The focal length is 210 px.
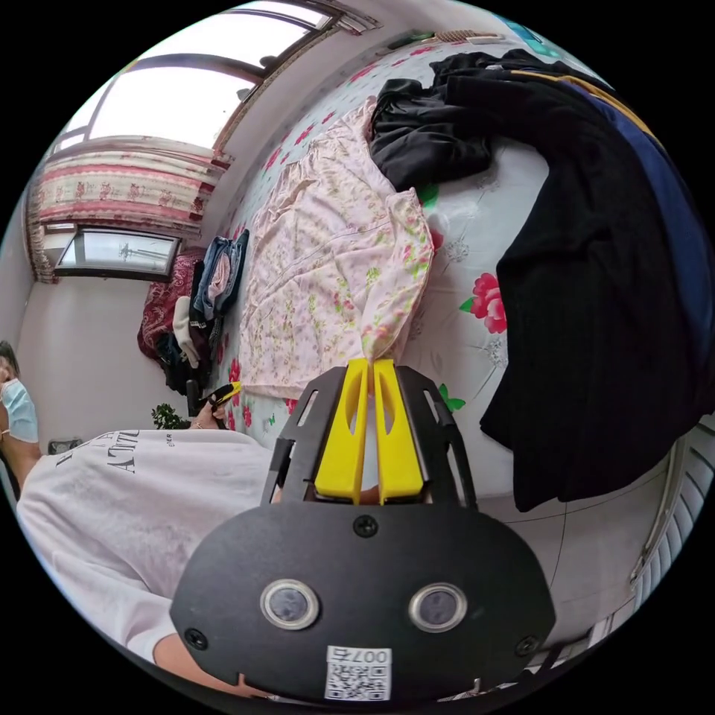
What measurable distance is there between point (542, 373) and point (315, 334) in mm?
326

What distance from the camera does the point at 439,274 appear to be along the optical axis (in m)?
0.226

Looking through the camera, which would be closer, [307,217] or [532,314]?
[532,314]

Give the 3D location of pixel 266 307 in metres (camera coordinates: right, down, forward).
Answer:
(-0.243, -0.150, 0.502)

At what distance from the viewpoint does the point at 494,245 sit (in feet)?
0.586

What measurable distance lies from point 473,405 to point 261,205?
110.1cm

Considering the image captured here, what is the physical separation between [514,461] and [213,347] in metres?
1.281

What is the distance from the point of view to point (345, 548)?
3.9 centimetres

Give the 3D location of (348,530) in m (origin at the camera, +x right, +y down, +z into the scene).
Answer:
(-0.003, 0.042, 0.043)

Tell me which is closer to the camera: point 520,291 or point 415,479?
point 415,479

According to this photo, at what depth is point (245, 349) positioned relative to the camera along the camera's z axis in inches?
24.00

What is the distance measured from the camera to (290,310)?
416mm

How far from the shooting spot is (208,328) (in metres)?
0.893

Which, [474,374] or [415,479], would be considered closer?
[415,479]

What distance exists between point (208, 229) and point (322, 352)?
1995 millimetres

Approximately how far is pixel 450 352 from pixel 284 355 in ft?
1.127

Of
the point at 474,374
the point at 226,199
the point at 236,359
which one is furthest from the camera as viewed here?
the point at 226,199

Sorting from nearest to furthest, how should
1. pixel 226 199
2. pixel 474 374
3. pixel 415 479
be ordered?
pixel 415 479 → pixel 474 374 → pixel 226 199

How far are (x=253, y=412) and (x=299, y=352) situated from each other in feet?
1.039

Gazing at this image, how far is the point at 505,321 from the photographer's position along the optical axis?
6.99 inches

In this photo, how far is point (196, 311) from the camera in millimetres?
700

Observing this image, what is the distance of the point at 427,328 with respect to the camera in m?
0.237

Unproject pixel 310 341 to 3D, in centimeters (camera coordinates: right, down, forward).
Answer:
(-8.8, -4.3, 36.8)
